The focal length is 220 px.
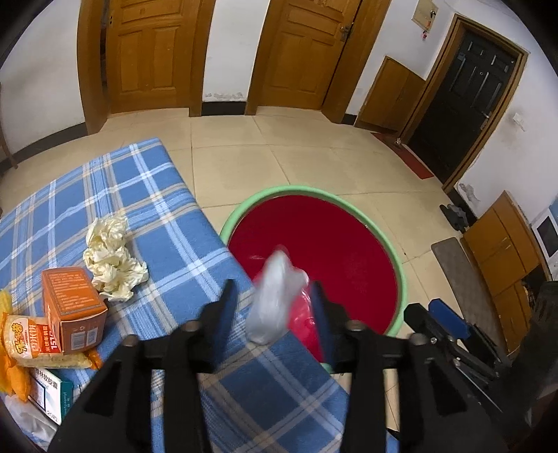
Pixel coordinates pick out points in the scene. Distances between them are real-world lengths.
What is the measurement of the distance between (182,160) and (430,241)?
161.6 centimetres

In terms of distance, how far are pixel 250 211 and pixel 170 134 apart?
1333mm

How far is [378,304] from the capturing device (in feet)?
0.886

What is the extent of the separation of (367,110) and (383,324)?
7.455 ft

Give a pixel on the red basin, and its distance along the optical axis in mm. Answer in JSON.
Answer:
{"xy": [314, 244], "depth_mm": 391}

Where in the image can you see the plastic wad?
[276,296]

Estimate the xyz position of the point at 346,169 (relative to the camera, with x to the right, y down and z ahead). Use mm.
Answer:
(485, -422, 1380)

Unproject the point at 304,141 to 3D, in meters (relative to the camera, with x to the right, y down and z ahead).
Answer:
(0.212, -0.659, 1.486)

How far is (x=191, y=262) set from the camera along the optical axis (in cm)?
18.1

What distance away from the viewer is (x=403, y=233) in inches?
43.89

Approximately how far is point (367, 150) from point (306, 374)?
192.0 cm

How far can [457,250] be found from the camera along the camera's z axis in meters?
1.184

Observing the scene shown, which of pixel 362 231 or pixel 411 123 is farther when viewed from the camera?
pixel 411 123

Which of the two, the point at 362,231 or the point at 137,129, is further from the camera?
the point at 137,129

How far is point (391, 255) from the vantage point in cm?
27.2

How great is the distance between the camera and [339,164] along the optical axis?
139.2 centimetres

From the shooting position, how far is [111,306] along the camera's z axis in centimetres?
13.6

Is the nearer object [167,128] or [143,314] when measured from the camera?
[143,314]

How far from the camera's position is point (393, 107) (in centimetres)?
183.2
